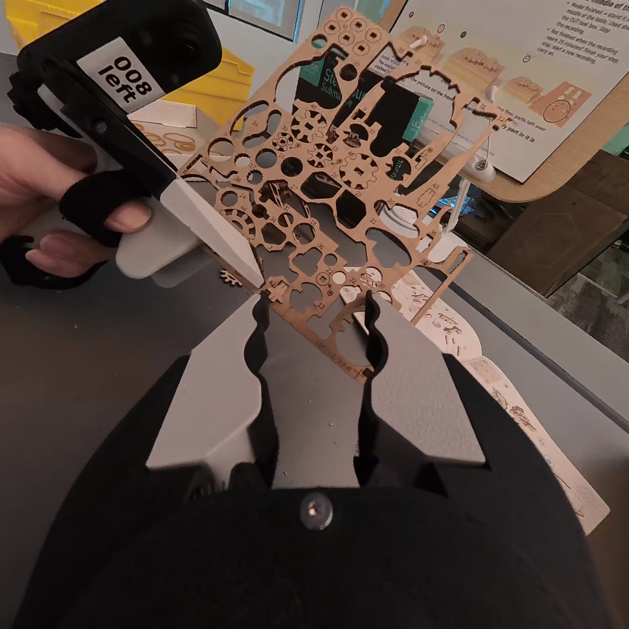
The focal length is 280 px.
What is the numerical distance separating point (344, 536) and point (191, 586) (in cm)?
2.4

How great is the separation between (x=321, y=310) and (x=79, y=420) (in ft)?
0.49

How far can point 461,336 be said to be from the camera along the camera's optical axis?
0.30 metres

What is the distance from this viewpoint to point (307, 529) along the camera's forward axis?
0.05 metres

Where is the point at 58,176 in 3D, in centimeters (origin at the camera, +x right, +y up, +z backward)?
(-12.0, 6.5, -13.5)

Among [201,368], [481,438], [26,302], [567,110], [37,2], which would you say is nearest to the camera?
[481,438]

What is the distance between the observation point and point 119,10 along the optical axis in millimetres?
156

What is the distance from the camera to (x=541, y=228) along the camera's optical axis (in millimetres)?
2149

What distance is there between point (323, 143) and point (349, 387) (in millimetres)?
174

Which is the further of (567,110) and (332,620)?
(567,110)

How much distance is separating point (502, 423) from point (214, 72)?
602 mm

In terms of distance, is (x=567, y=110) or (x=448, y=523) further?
(x=567, y=110)

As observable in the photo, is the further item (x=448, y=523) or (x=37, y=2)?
(x=37, y=2)

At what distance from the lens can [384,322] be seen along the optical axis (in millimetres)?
106

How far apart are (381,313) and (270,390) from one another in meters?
0.12

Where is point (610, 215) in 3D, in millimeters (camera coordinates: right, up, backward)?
(2018, 671, -1853)

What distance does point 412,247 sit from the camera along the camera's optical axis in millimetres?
156

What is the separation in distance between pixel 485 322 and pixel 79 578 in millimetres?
409

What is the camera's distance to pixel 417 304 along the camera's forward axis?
330mm

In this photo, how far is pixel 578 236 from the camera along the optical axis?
78.56 inches

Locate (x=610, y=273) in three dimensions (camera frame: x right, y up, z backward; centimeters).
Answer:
(373.9, 51.4, -342.8)

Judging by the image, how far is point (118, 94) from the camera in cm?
18.3

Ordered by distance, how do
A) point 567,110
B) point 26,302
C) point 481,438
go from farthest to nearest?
point 567,110 → point 26,302 → point 481,438
